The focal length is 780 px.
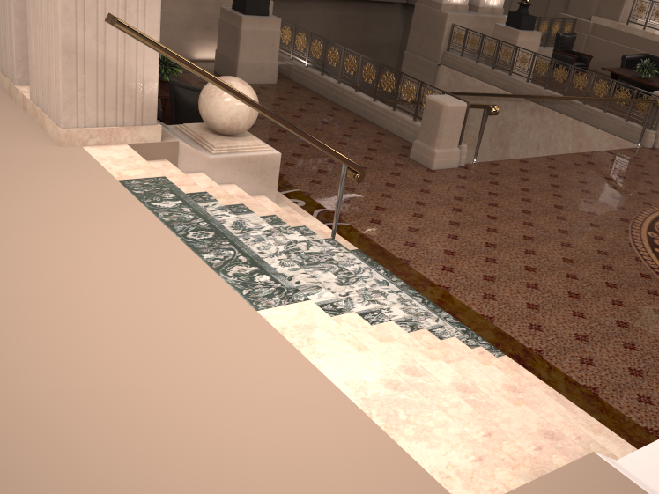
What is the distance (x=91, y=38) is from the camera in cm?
543

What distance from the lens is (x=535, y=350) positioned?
19.4 feet

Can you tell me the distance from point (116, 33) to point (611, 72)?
1293 cm

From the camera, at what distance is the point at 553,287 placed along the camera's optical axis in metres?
6.99

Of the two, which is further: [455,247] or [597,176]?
[597,176]

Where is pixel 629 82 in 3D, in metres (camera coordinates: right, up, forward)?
(6.34, 3.48, 16.38)

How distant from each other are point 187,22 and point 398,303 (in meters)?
8.49

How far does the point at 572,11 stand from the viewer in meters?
18.6

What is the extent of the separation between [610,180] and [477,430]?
770 cm

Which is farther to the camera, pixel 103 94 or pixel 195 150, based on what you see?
pixel 195 150

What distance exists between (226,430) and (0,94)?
450 cm

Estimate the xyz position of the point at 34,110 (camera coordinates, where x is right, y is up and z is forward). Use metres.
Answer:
(-2.17, 1.00, 5.96)

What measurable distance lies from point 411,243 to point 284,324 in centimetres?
374

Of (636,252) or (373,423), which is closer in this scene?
(373,423)

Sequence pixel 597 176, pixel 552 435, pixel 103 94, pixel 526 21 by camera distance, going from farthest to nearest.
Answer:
1. pixel 526 21
2. pixel 597 176
3. pixel 103 94
4. pixel 552 435

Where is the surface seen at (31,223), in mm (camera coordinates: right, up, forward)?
(-1661, 127, 4453)

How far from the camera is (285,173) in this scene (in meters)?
8.63

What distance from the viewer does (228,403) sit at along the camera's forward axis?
10.5 feet

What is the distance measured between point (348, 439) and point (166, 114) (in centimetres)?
693

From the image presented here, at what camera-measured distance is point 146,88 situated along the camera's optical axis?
580cm

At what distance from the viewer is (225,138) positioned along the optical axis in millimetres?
6661

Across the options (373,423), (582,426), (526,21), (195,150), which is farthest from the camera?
(526,21)

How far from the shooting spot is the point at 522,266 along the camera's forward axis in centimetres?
731
